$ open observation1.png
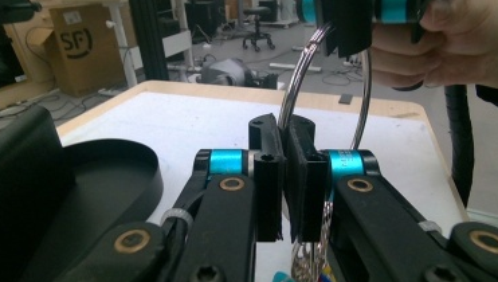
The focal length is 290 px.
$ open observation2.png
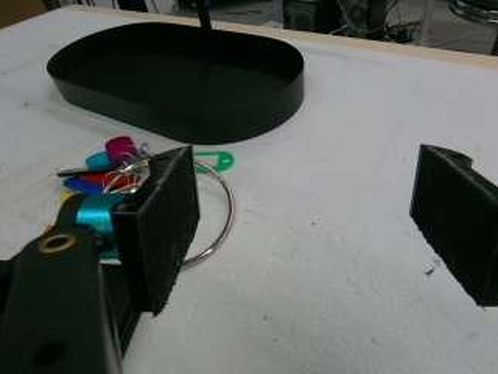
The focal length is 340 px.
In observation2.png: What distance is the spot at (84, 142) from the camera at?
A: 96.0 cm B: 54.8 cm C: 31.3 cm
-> C
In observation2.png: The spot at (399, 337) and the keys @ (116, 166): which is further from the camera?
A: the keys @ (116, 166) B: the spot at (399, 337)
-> A
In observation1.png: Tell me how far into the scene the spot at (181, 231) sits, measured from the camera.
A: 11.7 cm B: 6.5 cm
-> B
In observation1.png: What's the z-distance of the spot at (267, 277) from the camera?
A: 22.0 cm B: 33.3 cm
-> A
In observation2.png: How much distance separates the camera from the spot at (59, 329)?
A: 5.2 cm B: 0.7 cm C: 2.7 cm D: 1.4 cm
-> A
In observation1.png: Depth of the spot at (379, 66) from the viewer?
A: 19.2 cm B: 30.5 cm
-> A
